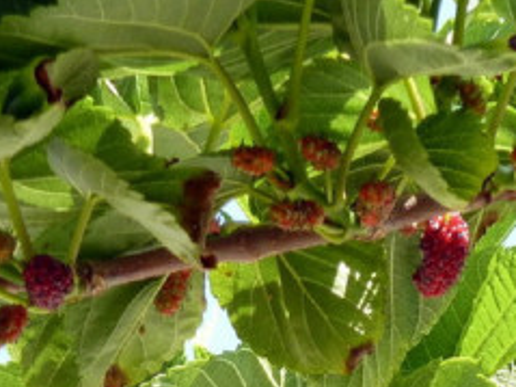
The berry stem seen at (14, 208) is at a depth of 71.1cm.
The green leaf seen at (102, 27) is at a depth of 66.2cm.
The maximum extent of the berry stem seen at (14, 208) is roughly 2.6cm.
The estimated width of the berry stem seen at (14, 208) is 0.3cm.
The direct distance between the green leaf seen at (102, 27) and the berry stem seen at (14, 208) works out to 6.7cm.
